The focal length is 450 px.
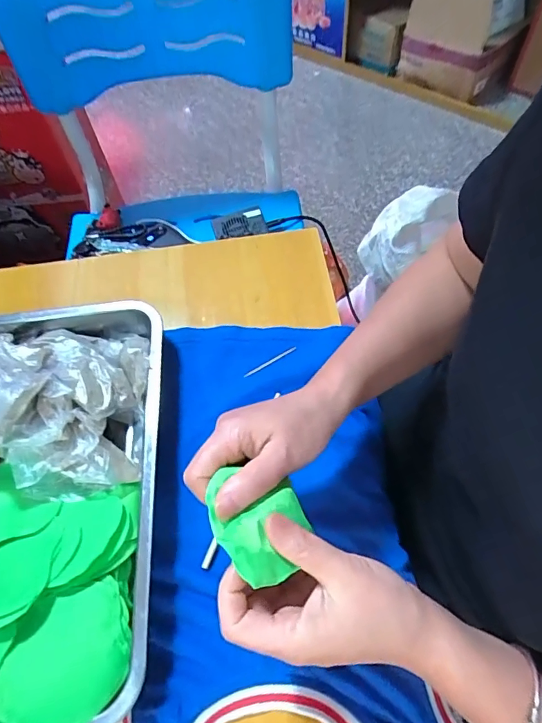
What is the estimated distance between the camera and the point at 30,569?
338 millimetres

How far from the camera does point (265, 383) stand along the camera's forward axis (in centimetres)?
45.9

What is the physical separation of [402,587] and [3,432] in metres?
0.333

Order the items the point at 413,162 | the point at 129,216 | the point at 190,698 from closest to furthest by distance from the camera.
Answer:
the point at 190,698
the point at 129,216
the point at 413,162

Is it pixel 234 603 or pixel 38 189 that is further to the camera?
pixel 38 189

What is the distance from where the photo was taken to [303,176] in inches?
64.91

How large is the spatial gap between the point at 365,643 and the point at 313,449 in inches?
4.36

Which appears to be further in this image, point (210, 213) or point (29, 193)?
point (29, 193)

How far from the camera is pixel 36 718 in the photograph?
0.287 meters

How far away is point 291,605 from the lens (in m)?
0.259

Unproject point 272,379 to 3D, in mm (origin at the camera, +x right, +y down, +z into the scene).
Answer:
(2, 19, 460)

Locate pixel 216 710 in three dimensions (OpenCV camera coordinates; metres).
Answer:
(-0.039, 0.246, 0.313)

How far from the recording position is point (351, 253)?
1.366 m

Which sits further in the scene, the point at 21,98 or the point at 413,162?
the point at 413,162

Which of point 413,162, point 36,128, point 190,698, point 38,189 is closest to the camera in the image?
point 190,698

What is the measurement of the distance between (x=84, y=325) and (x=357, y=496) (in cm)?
32.9

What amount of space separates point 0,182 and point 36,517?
37.48 inches

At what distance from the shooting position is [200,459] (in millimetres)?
279

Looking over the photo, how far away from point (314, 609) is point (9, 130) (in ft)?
3.622

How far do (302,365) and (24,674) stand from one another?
13.05 inches

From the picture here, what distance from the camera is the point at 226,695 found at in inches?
12.48

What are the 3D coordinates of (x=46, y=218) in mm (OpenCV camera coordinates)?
(-543, -347, 1077)

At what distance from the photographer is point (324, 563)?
246 mm
